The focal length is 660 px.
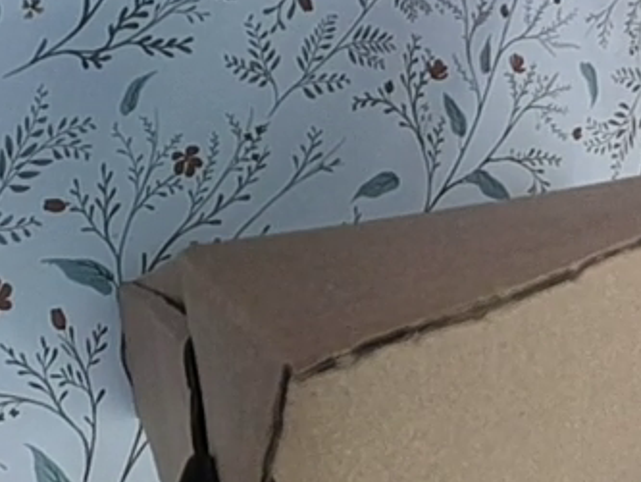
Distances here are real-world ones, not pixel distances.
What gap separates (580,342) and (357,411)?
1.98 inches

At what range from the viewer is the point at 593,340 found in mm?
128

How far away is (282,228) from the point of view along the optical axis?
304 mm

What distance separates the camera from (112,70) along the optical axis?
27.8 centimetres

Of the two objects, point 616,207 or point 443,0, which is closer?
point 616,207

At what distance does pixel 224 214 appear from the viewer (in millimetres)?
294

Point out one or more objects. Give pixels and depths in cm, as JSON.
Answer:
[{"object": "box wall", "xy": [539, 351], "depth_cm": 12.2}]

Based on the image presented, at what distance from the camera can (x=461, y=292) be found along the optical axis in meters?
0.121

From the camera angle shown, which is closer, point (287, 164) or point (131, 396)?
point (131, 396)

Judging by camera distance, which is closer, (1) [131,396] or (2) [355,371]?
(2) [355,371]

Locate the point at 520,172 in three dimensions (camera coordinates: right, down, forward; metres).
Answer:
(0.112, -0.036, 0.355)

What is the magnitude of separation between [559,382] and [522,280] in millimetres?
23

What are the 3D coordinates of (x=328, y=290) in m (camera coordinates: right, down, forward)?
(0.002, 0.010, 0.128)

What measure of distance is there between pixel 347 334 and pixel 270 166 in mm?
203

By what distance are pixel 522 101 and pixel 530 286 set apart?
26.5 cm

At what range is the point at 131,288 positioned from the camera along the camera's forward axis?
0.253 m

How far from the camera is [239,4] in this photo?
0.990 ft

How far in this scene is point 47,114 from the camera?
267 mm
